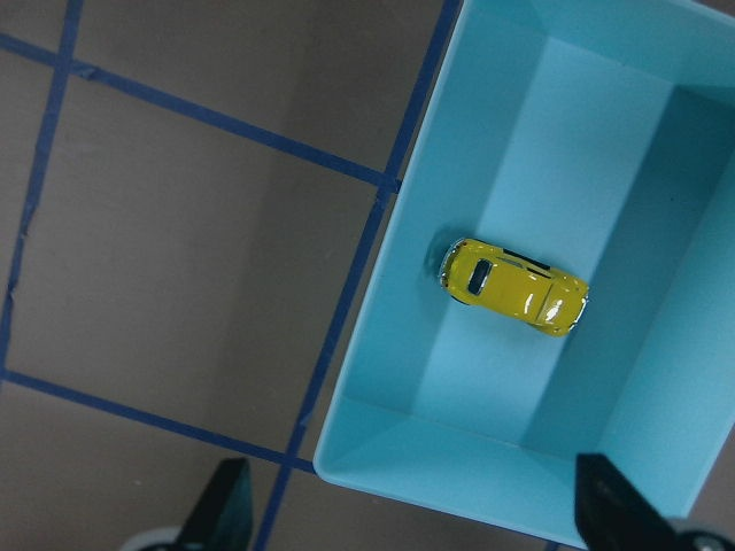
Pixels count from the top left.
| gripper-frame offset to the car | Right 0.07 metres / up 0.03 metres / forward 0.21 metres. |
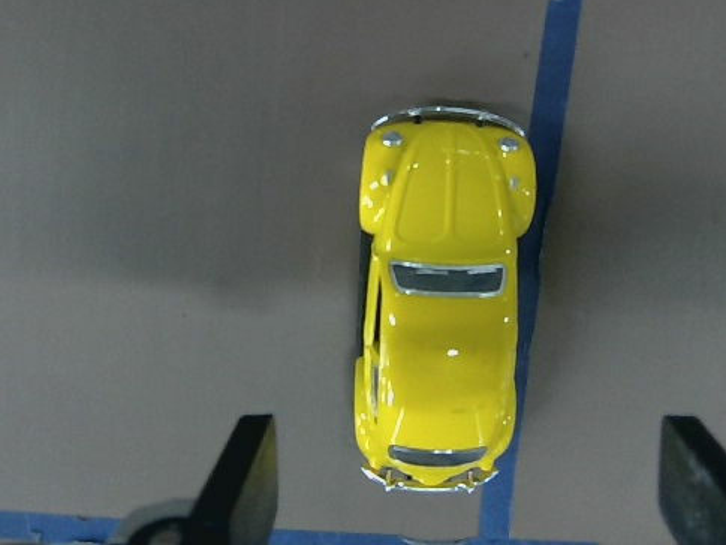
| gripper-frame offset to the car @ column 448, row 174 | Left 0.00 metres / up 0.06 metres / forward 0.03 metres. |
